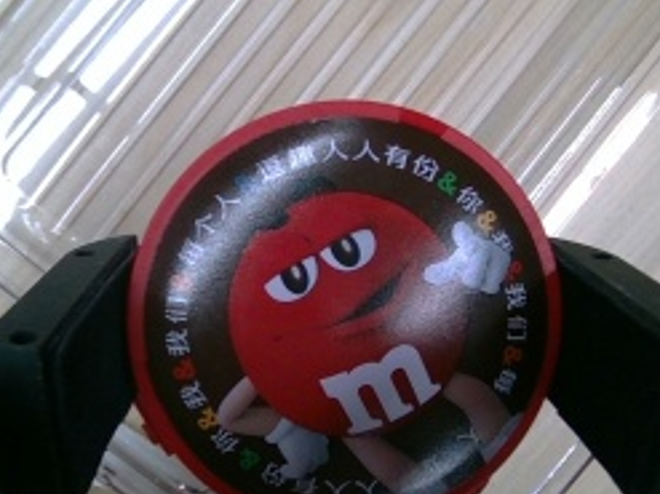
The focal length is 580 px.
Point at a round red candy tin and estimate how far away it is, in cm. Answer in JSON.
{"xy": [346, 295], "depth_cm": 8.2}
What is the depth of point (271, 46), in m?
0.162
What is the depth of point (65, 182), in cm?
16.1
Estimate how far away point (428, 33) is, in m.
0.165
